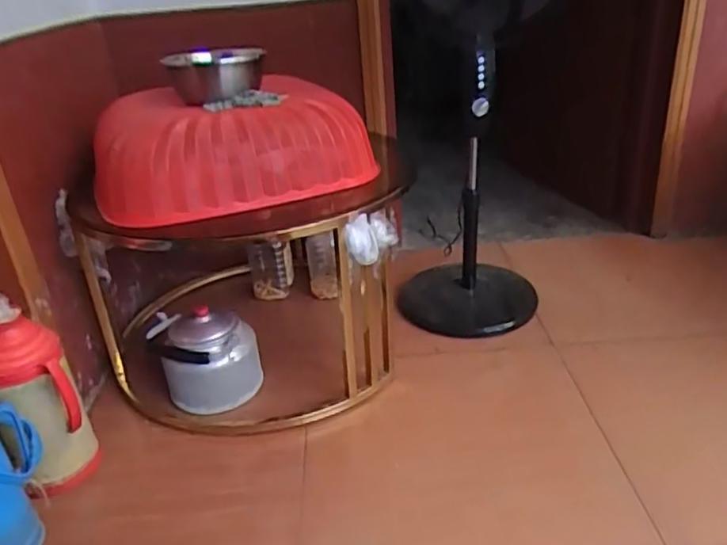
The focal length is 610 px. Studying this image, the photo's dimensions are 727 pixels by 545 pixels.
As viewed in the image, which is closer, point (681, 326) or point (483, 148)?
point (681, 326)

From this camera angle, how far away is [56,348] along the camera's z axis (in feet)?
3.393

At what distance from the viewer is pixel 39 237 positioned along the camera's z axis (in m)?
1.235

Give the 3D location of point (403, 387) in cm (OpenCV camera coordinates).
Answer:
(8.8, 25.3, 134.8)

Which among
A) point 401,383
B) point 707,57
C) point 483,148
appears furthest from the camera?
point 483,148

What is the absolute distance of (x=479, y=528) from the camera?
3.329 ft

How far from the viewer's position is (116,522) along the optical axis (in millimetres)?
1092

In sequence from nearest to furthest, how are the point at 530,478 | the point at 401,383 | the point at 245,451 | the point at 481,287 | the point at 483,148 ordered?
1. the point at 530,478
2. the point at 245,451
3. the point at 401,383
4. the point at 481,287
5. the point at 483,148

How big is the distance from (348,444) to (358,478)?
0.085 metres

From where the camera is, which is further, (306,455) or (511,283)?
(511,283)

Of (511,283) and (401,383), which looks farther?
(511,283)

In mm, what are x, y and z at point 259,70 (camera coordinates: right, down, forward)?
(-213, -411, 1252)

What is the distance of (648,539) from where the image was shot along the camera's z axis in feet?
3.216

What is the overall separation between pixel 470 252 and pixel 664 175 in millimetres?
822

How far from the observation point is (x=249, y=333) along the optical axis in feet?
4.372

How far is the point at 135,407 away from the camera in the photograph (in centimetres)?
133.6

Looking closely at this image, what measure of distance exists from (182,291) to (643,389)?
1.190 m

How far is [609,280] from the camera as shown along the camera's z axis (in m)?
1.631

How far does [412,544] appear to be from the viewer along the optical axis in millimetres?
1003

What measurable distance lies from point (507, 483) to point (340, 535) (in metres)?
0.304

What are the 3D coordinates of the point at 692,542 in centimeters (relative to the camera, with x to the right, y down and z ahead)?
(52.4, 43.0, 97.8)

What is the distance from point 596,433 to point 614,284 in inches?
22.47

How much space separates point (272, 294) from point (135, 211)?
697mm
